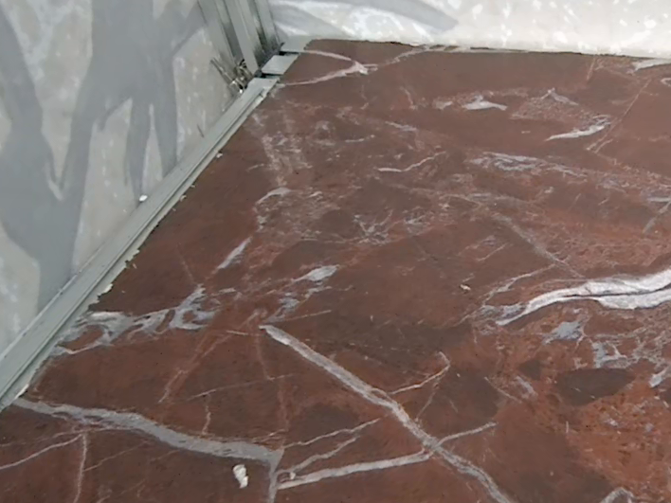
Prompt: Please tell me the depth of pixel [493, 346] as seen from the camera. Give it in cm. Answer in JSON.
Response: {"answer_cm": 23.1}

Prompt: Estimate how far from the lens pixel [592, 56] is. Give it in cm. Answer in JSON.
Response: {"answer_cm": 37.1}

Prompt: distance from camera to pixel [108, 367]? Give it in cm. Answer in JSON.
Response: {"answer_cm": 27.2}

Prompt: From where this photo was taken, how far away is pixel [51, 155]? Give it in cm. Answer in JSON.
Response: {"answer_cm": 39.1}

